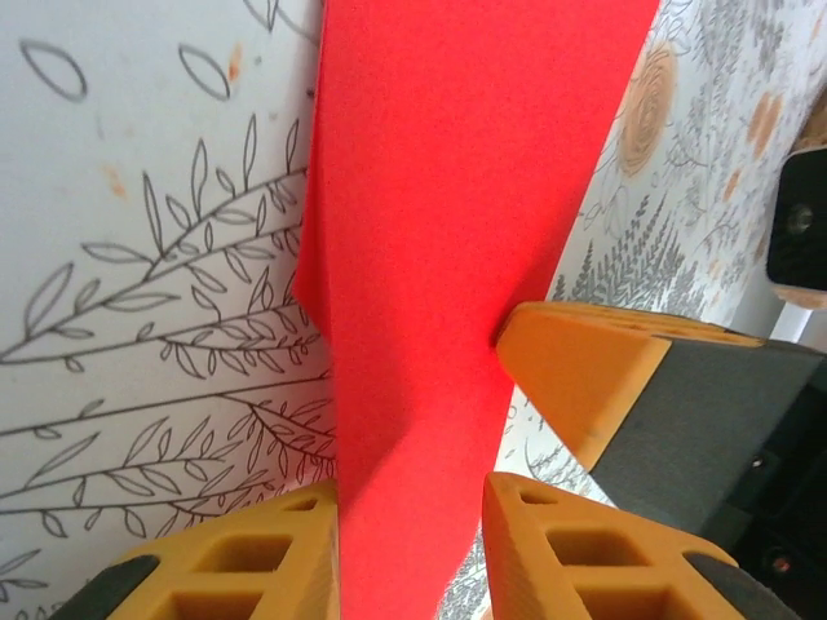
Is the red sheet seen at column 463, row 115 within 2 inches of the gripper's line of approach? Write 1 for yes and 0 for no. 0
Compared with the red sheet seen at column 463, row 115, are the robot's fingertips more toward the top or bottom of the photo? bottom
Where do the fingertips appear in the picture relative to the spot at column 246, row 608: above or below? above
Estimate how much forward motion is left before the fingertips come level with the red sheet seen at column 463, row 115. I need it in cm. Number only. 3.3
